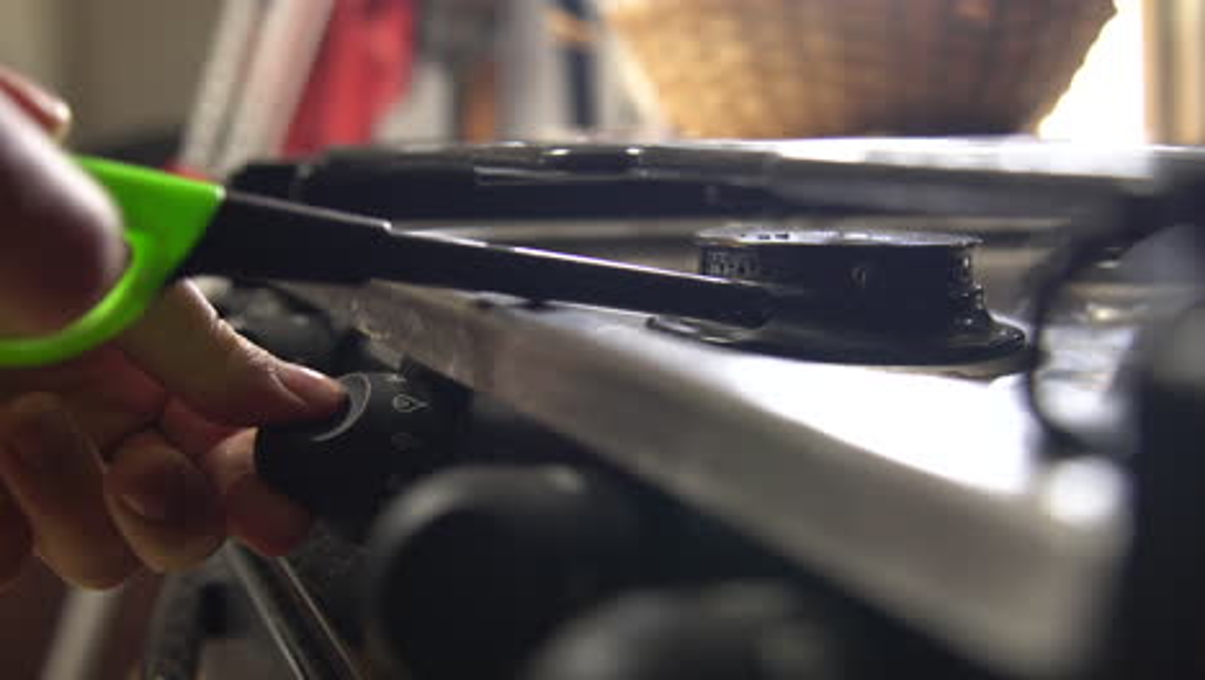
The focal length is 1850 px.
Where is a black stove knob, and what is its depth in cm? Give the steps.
Pixel: (364, 446)
Edge pixels: (279, 490), (459, 397)
Size in pixels = sqrt((459 - 279)^2 + (490 - 397)^2) = 203 px
Real size: about 4.3 cm
Depth = focal length * real size / size in pixels = 1850 * 4.3 / 203 = 39.2 cm
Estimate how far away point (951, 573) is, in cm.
27.4
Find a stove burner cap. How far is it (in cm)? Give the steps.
Pixel: (856, 297)
Edge pixels: (701, 271), (1023, 336)
Size in pixels = sqrt((1023 - 701)^2 + (336 - 271)^2) = 328 px
Real size: about 7.1 cm
Depth = focal length * real size / size in pixels = 1850 * 7.1 / 328 = 40.0 cm
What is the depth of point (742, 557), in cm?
31.4
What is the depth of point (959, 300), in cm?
40.7
